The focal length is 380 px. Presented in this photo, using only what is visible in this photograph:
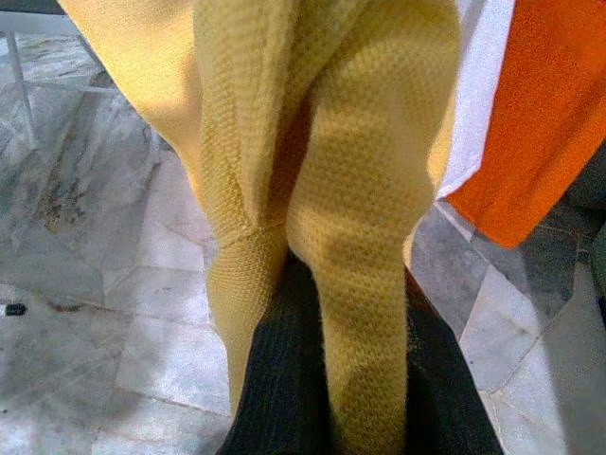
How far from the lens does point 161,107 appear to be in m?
0.115

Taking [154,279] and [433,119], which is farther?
[154,279]

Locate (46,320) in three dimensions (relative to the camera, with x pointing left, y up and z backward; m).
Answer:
(0.562, -0.212, -0.834)

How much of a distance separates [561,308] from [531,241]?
0.162 meters

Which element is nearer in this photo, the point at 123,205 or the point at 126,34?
the point at 126,34

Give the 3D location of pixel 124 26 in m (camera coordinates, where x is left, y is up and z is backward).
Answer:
(0.049, 0.055, -0.105)

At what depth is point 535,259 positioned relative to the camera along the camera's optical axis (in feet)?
2.811

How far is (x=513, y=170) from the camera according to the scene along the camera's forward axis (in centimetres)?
73.6

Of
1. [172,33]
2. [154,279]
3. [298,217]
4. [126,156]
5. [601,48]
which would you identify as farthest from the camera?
[126,156]

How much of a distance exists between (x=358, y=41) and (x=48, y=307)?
3.305ft

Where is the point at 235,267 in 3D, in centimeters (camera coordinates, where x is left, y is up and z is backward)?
(1.5, -1.0, -8.4)

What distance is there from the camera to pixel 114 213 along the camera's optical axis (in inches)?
38.68

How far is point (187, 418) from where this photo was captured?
0.709 m

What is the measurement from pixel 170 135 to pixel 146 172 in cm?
102.4

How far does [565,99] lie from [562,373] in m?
0.507

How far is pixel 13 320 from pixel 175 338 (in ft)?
1.232

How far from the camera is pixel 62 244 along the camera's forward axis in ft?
3.081

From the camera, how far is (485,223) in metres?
0.849

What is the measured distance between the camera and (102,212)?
0.986 meters

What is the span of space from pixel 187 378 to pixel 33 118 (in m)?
1.014

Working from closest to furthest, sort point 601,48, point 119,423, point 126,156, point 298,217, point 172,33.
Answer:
point 298,217, point 172,33, point 601,48, point 119,423, point 126,156

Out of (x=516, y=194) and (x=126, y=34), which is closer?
(x=126, y=34)

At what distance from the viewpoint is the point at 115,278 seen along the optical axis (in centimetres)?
88.1
